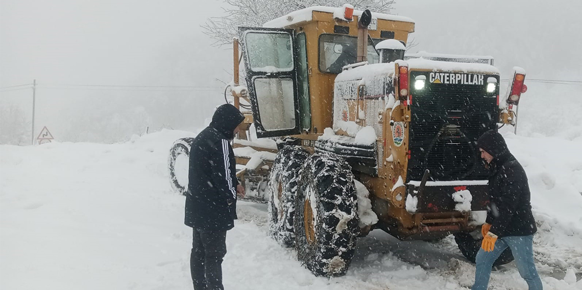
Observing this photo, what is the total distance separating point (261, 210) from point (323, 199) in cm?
377

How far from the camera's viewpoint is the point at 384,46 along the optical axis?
5.18 m

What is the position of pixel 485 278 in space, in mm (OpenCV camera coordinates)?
(1699, 1167, 4020)

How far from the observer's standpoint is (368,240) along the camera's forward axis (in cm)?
649

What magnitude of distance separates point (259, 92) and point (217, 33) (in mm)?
13559

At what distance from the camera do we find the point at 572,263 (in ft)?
18.5

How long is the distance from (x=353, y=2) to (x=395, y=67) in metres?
12.7

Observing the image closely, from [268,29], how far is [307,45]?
1.98ft

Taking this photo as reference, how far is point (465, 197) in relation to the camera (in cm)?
466

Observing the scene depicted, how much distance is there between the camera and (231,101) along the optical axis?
9500mm

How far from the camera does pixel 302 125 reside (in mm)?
6629

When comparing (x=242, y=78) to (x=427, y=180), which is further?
(x=242, y=78)

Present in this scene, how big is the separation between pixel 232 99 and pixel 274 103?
3.48 m

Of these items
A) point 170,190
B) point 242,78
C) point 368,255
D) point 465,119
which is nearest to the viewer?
point 465,119

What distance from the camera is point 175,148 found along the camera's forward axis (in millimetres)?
9156

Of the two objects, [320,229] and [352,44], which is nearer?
[320,229]

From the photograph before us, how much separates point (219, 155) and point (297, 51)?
3007 millimetres

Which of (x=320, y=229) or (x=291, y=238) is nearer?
(x=320, y=229)

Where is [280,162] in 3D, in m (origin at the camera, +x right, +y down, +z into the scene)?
(-0.14, 0.24, 6.27)

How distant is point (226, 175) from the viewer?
3.87 m

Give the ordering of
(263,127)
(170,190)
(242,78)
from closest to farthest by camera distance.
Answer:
(263,127), (170,190), (242,78)

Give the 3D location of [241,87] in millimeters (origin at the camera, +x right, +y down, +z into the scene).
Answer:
(-859, -1010, 8016)

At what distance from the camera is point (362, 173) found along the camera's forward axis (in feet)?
17.9
